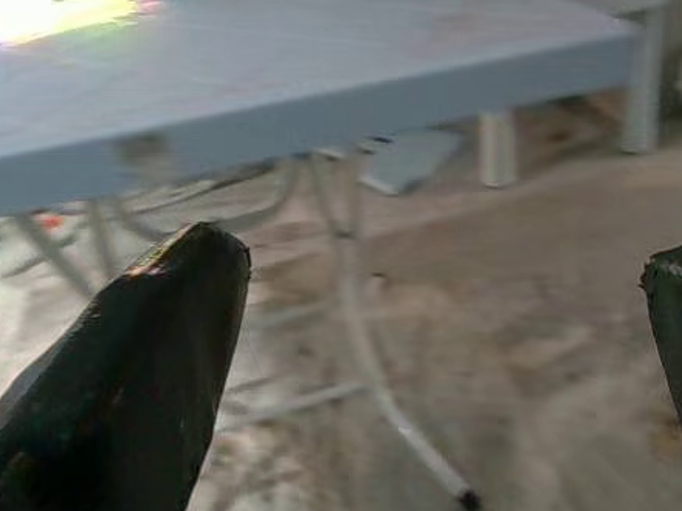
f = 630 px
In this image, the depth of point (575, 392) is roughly 1.055 m.
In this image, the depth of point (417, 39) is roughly 0.485 m.
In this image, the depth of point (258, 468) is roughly 1.061 m.
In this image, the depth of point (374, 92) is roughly 0.429 m.
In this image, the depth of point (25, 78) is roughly 0.513 m.
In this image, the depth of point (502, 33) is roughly 0.472 m.
